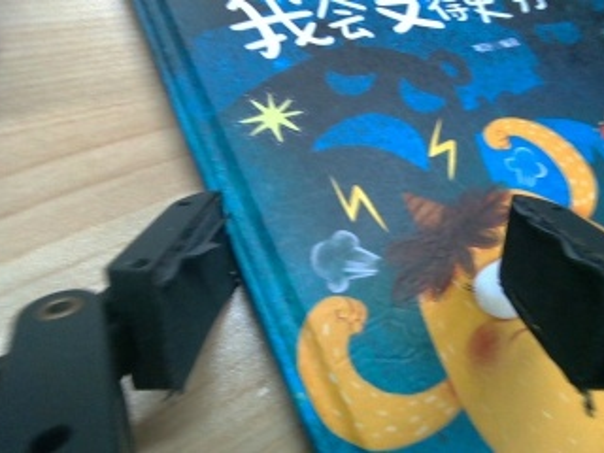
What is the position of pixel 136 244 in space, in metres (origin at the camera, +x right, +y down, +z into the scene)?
(-0.028, 0.003, 0.074)

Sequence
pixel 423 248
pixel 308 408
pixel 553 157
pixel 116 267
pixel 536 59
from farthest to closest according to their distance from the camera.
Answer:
pixel 536 59
pixel 553 157
pixel 423 248
pixel 308 408
pixel 116 267

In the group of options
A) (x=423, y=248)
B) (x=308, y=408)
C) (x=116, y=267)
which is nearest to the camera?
(x=116, y=267)

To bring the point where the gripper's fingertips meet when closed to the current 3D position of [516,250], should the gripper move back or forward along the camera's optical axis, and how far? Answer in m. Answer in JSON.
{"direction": "back", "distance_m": 0.024}

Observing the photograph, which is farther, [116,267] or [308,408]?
[308,408]

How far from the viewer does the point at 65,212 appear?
10.8cm

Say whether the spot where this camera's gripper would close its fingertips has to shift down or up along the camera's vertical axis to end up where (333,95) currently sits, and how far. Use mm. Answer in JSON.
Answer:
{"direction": "up", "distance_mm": 43}

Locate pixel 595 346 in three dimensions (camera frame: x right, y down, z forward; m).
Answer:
(0.049, 0.020, 0.064)

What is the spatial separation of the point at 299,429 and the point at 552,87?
148mm

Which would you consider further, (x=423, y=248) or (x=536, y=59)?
(x=536, y=59)

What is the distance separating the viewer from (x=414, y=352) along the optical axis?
97 mm

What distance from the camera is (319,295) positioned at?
0.328ft

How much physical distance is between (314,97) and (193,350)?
84mm

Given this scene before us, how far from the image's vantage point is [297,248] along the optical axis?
105 mm

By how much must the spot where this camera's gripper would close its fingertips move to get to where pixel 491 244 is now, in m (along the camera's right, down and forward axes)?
(0.034, 0.003, 0.002)

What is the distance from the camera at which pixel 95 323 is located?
0.212ft

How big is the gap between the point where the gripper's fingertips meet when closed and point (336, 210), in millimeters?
12

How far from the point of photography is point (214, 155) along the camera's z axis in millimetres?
113

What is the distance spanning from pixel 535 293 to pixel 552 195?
0.195 ft

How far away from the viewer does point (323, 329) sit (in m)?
0.10

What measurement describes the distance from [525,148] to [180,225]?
0.373ft

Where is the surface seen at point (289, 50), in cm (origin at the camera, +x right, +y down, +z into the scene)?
(-0.4, -5.8, 13.4)

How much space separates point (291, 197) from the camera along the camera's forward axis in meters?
0.11

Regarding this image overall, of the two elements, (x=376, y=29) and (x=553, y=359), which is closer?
(x=553, y=359)

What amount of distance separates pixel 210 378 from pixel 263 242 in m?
0.03

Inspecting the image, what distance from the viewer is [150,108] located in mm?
126

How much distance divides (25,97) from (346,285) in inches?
4.06
